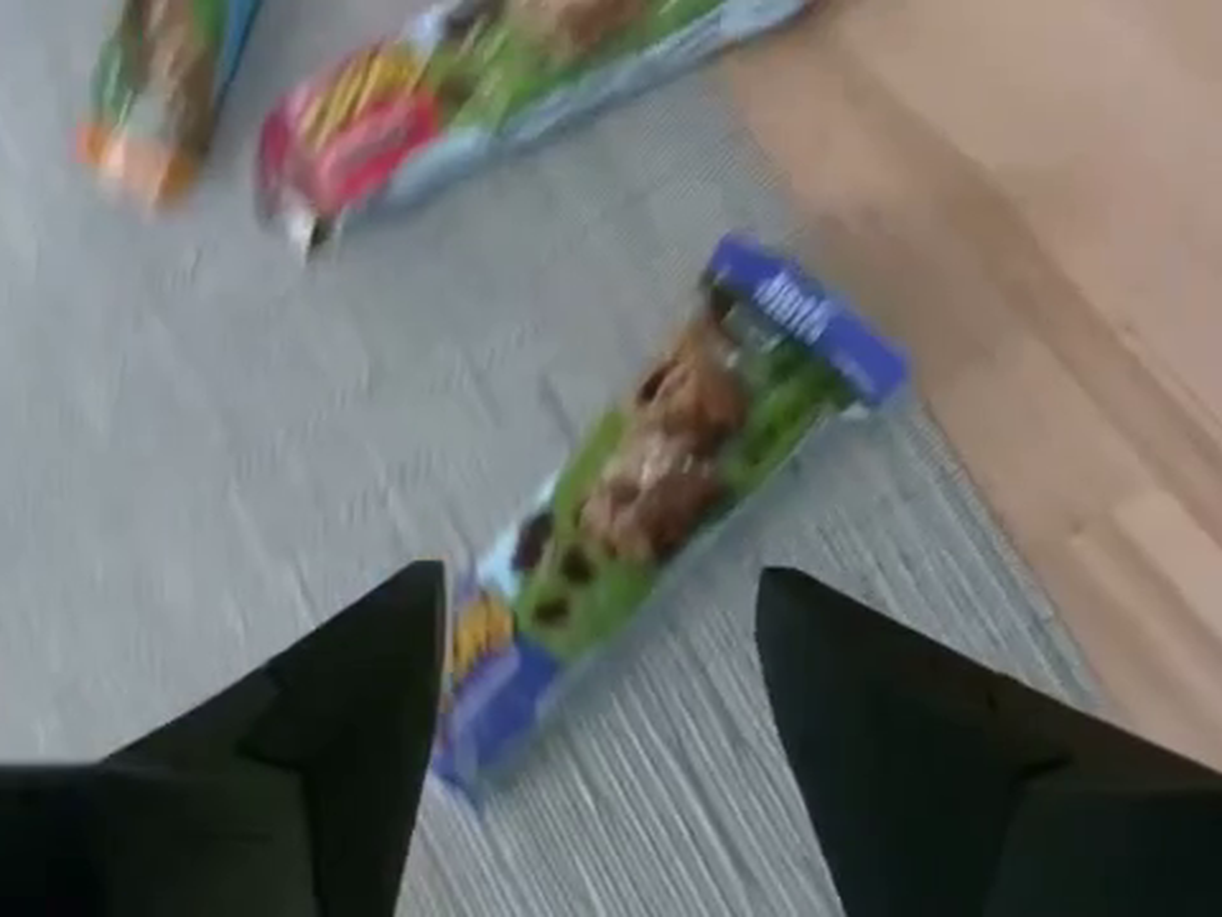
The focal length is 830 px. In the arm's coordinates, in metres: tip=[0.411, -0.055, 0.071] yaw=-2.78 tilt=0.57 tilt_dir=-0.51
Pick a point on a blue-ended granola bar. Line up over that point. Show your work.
Blue-ended granola bar: at (663, 472)
Where the gripper would land: (718, 579)
Gap right in the picture: about -0.008 m
Gap up in the picture: about 0.022 m
Picture right, in the arm's axes = (cos(yaw), sin(yaw)) = (cos(-2.78), sin(-2.78)) = (-0.935, -0.354)
Picture up, in the arm's axes = (-sin(yaw), cos(yaw)) = (0.354, -0.935)
Move = gap right * picture right + gap up * picture up = -0.008 * (-0.935, -0.354) + 0.022 * (0.354, -0.935) = (0.015, -0.018) m
New position = tip + move = (0.411, -0.055) + (0.015, -0.018) = (0.426, -0.073) m
Length of the move = sqrt(0.015^2 + (-0.018)^2) = 0.023 m
Already lined up (within 0.02 m)? 0.023 >= 0.02, so no
